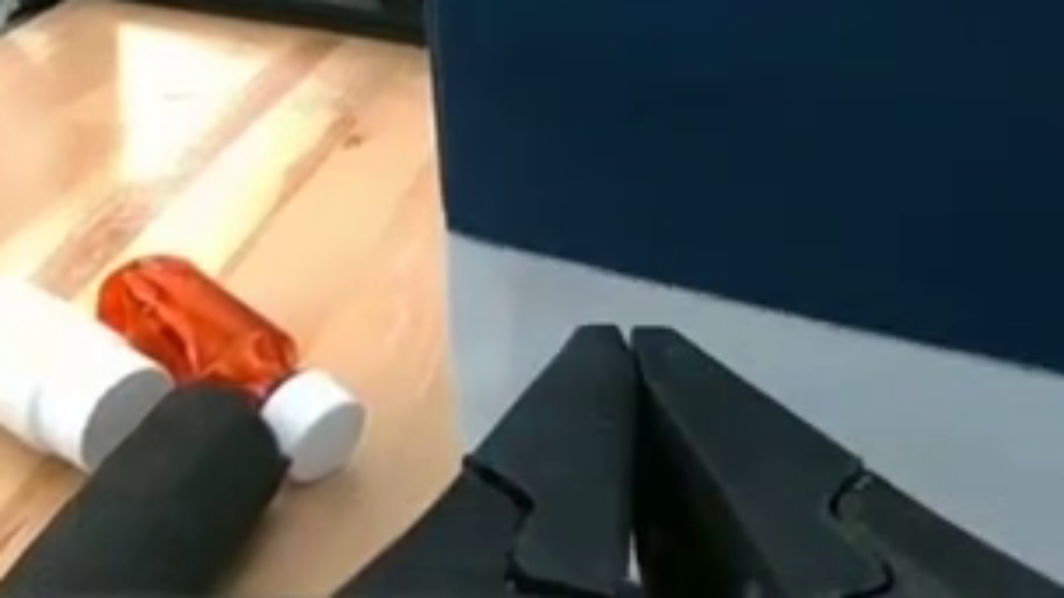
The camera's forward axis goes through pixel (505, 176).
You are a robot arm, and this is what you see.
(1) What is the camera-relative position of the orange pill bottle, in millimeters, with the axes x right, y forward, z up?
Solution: (-103, 368, -46)
